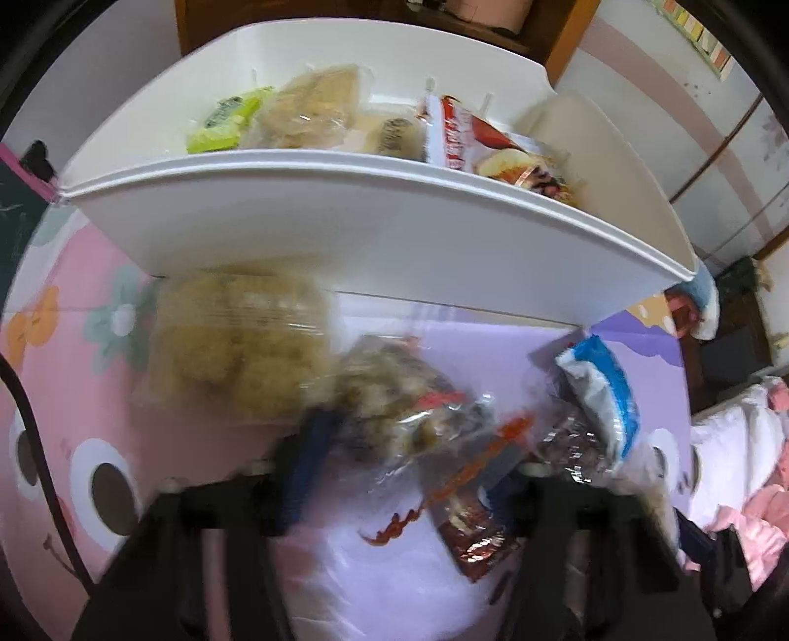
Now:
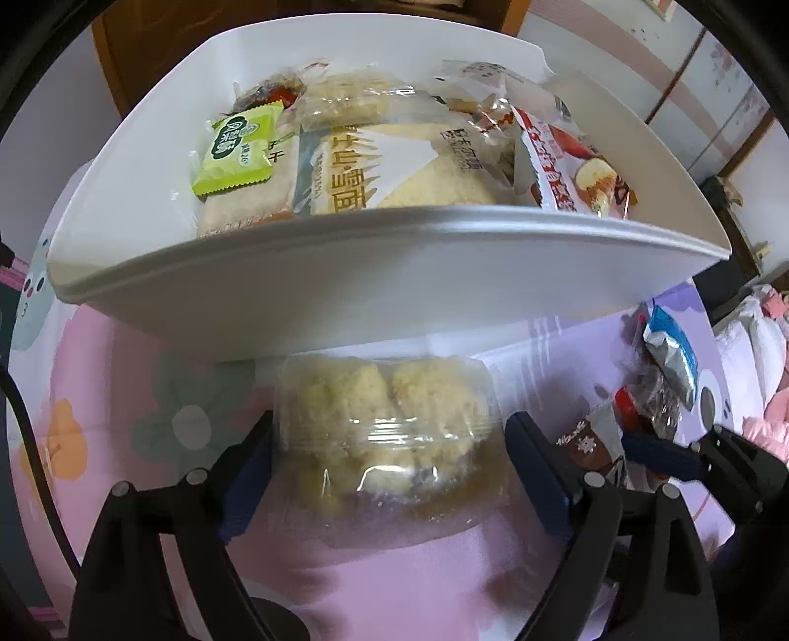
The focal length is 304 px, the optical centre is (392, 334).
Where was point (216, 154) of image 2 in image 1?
[208, 124]
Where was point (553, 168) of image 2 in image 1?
[459, 156]
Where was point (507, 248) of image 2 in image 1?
[279, 188]
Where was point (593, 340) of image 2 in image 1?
[495, 346]
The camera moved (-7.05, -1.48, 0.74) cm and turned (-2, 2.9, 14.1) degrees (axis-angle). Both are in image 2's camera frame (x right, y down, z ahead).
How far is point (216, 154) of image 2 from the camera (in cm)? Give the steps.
In image 1: (208, 124)
Lens distortion: too large to triangulate
Depth by eye: about 12.4 cm
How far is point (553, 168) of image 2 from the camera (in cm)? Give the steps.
In image 1: (459, 156)
Lens distortion: too large to triangulate
Depth by eye: about 11.0 cm
